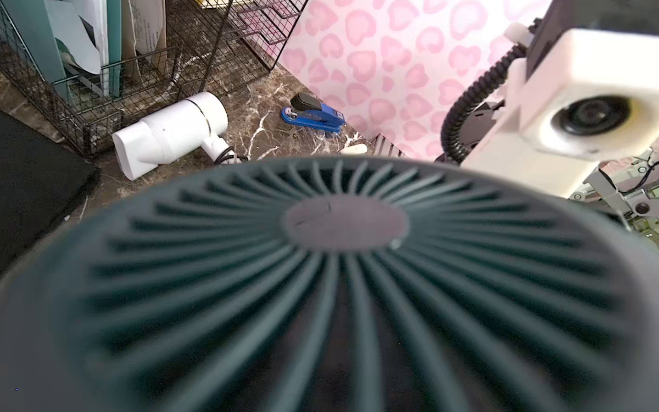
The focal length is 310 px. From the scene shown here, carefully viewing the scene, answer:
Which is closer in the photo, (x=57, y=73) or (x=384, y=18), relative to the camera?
(x=57, y=73)

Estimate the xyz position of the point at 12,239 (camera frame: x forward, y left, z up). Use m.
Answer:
(0.336, 0.337, -0.033)

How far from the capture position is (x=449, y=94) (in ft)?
2.336

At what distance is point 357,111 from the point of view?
0.817m

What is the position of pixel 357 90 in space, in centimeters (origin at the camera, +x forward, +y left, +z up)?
(77.8, -7.1, 27.7)

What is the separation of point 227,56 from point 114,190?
14.03 inches

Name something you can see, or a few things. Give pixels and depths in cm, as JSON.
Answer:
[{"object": "white hair dryer", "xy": [172, 131], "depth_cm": 42.7}]

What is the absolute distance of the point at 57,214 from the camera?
0.364 meters

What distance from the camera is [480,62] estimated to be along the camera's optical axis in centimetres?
64.6

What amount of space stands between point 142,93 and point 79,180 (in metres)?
0.179

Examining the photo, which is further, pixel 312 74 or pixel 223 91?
pixel 312 74

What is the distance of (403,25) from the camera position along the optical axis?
647 millimetres

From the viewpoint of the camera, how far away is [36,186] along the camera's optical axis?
0.365 metres

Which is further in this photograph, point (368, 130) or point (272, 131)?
point (368, 130)

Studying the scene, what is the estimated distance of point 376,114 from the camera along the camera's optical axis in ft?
2.644

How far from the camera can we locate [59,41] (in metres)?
0.339

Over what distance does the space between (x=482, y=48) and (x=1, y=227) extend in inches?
31.56

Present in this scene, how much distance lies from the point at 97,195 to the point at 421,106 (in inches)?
26.38
